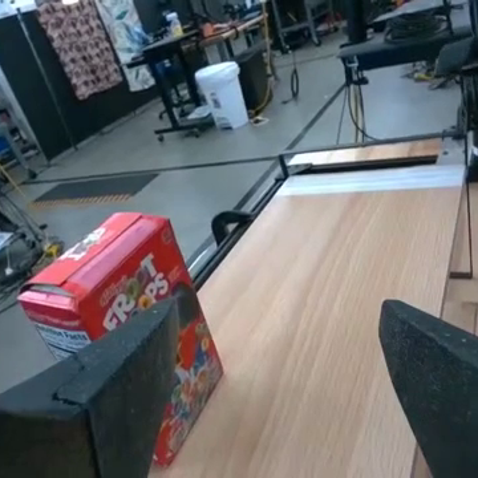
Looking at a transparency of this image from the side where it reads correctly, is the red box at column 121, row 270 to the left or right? Left
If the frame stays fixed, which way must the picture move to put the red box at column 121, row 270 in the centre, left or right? Right
